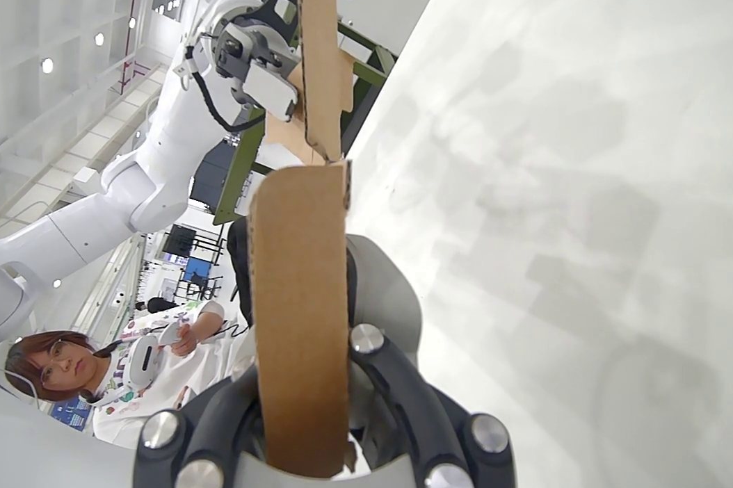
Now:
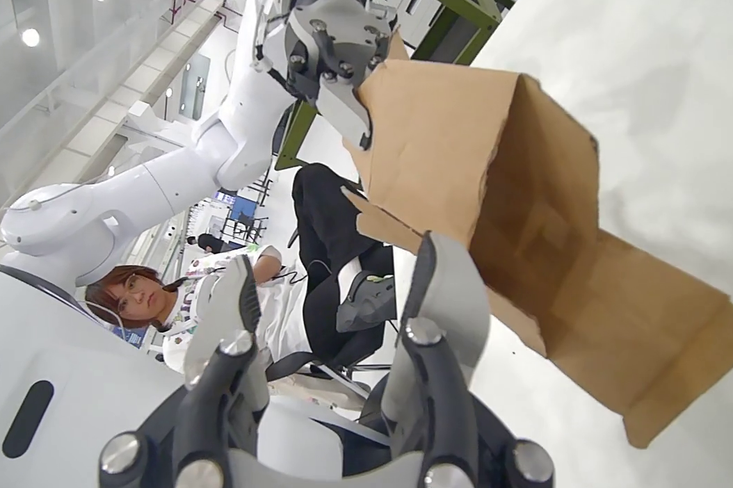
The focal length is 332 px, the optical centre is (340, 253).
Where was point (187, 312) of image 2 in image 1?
[120, 378]
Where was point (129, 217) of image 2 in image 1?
[32, 270]
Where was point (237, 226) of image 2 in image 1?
[190, 287]
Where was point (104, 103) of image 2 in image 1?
[48, 170]
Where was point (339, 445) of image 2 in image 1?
out of view
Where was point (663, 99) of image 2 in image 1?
[497, 126]
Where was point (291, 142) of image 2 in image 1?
[227, 198]
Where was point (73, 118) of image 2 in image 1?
[13, 186]
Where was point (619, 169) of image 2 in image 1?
[471, 190]
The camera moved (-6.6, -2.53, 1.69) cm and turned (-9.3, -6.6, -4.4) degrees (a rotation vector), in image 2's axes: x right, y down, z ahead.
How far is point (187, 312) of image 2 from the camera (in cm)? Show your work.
In image 1: (120, 378)
Lens distortion: too large to triangulate
Estimated depth ~ 100.9 cm
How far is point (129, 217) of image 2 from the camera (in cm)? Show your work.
In image 1: (32, 270)
Lens distortion: too large to triangulate
Estimated depth ~ 46.6 cm
